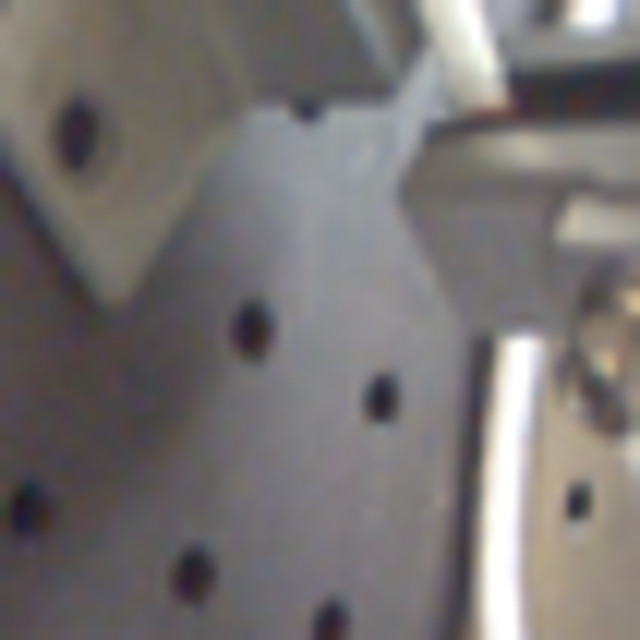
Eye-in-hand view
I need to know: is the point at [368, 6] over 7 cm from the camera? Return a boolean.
True
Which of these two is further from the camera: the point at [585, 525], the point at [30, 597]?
The point at [585, 525].
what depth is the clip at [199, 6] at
14.5 cm.
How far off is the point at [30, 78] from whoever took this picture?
13.1 cm.
